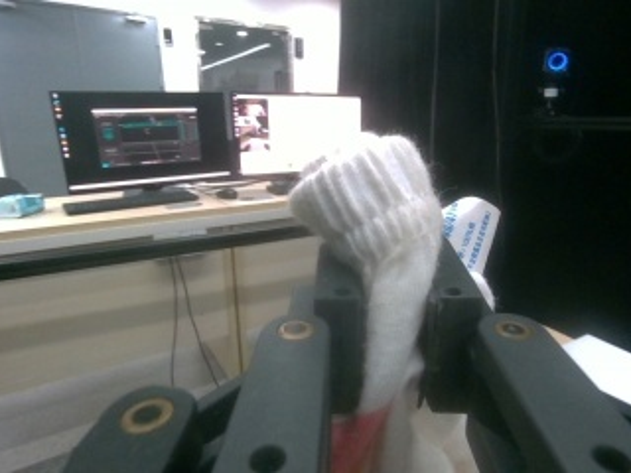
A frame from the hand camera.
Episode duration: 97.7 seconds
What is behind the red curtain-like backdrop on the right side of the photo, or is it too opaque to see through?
The backdrop is black, not red, and nothing shows through it.

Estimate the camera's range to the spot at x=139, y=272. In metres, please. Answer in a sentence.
Its depth is about 1.41m.

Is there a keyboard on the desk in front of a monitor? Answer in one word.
Yes

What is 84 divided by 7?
It is 12.

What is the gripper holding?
The gripper is holding a white knitted item with a ribbed edge, like a sock or glove.

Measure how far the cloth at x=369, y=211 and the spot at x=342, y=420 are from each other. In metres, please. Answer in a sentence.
I'd say 0.04m.

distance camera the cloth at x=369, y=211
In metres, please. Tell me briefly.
Depth: 0.08m.

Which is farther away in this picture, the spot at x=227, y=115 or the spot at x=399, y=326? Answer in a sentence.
The spot at x=227, y=115 lies farther out.

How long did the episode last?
97.7 seconds

